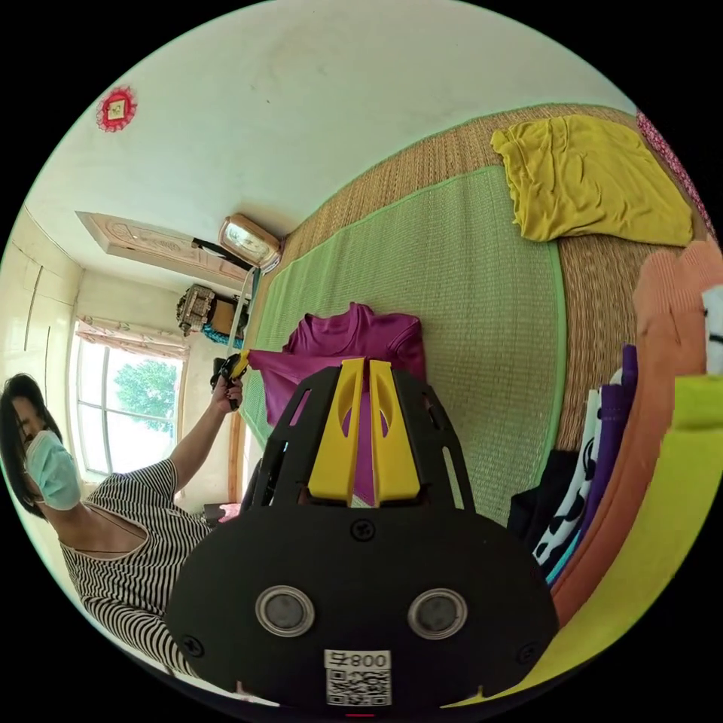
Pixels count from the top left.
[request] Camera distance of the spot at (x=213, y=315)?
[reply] 85.7 inches.
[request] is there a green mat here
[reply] Yes.
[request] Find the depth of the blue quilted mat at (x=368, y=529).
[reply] Can't see any blue quilted mat.
